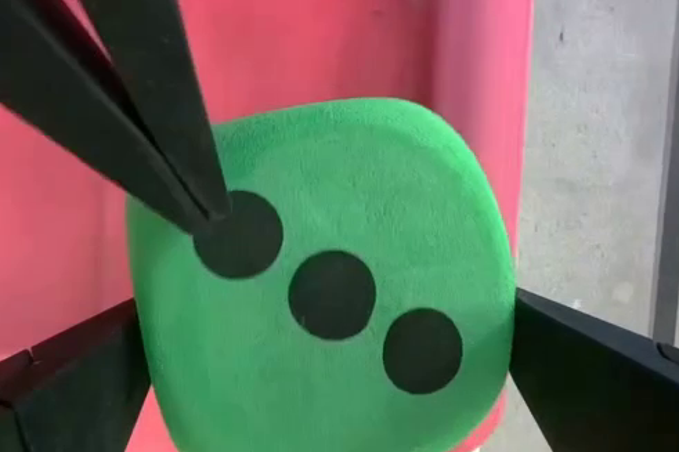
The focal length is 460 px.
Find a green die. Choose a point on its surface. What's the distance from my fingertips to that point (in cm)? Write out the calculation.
Where the fingertips would meet: pixel (341, 315), depth ≈ 10.9 cm
Green die: pixel (327, 296), depth ≈ 8.9 cm
Forward = object depth − fingertip depth = 8.9 − 10.9 = -2.0 cm
Right of the fingertips ≈ -0.5 cm
Down from the fingertips ≈ -0.7 cm
Straight-line distance = √(forward² + right² + down²) = √((-2.0)² + (-0.5)² + (-0.7)²) = 2.2 cm
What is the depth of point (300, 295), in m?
0.089
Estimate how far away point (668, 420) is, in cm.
6.3
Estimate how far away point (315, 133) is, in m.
0.086
